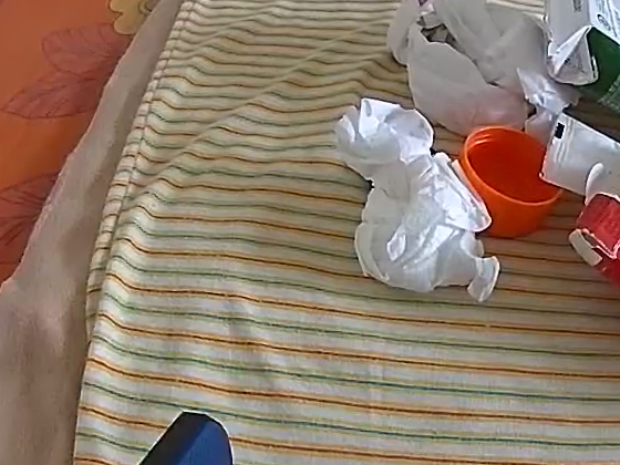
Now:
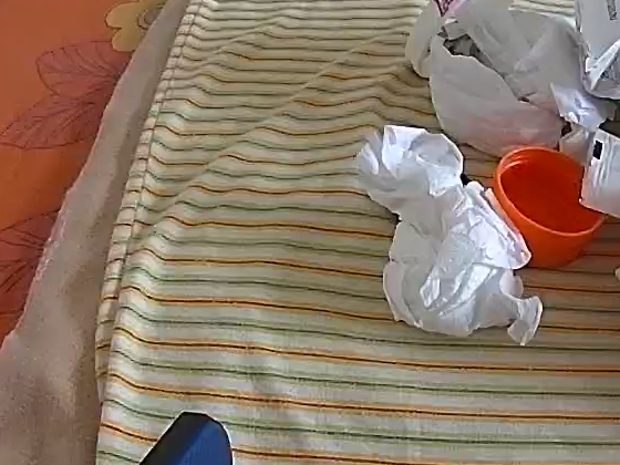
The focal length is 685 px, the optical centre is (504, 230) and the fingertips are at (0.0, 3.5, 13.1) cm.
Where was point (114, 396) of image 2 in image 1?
[102, 335]
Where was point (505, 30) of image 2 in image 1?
[478, 21]
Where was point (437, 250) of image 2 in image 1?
[404, 211]
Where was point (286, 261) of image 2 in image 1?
[266, 222]
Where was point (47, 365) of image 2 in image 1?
[40, 308]
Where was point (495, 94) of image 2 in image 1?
[466, 78]
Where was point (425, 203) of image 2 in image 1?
[396, 169]
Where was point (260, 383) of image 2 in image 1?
[237, 327]
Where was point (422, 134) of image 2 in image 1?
[396, 109]
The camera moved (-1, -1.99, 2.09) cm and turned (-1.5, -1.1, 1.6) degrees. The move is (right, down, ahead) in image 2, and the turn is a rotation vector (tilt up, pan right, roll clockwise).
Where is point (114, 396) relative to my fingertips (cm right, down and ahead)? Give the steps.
In image 1: (102, 335)
Lens distortion: too large to triangulate
Depth by eye ~ 19.9 cm
Right of the camera ~ -13.2 cm
Down from the camera ~ 5.6 cm
From the fingertips = (right, down, depth) - fingertips = (-13.2, 5.6, 19.9) - (0.0, 3.5, 13.1) = (-13.2, 2.1, 6.8) cm
Would the fingertips close on that exact spot? no
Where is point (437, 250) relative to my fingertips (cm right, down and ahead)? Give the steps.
In image 1: (404, 211)
Lens distortion: small
With the camera's turn undone = (404, 211) rotated by (1.5, 1.1, -1.6) degrees = (417, 196)
Disparity in y = 196 - 250 = -54 px
Pixels from centre = 196 - 230 = -34 px
Depth = (focal length * move down - pixels from centre * move ahead) / disparity = (685 * (-1.99) - (-34) * 2.09) / (-54) = (-1363.15 - (-71.06)) / (-54) = -1292.09 / (-54) = 23.9 cm
Right of the camera = (x - centre x) * depth / focal length = (437 - 504) * 23.9 / 685 = -2.3 cm
Down from the camera = (y - centre y) * depth / focal length = (250 - 230) * 23.9 / 685 = 0.7 cm
From the fingertips = (right, down, depth) - fingertips = (-2.3, 0.7, 23.9) - (0.0, 3.5, 13.1) = (-2.3, -2.8, 10.8) cm
Would the fingertips close on that exact spot? no
